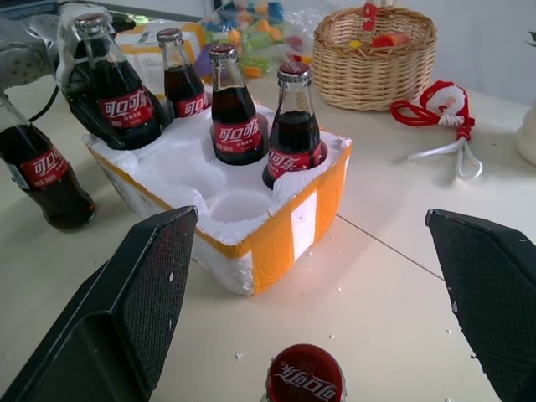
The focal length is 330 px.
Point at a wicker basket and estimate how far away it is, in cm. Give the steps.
Position in the image: (365, 77)
Edges: (313, 58), (434, 58)
Size in pixels = 434 - 313 = 121 px
Actual size ≈ 18.7 cm
Distance = focal length × actual size / size in pixels = 330 × 18.7 / 121 = 51.0 cm
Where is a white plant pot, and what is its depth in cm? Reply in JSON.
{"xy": [522, 137], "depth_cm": 42.9}
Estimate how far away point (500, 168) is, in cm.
42.1
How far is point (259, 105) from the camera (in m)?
0.388
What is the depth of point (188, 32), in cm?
58.9
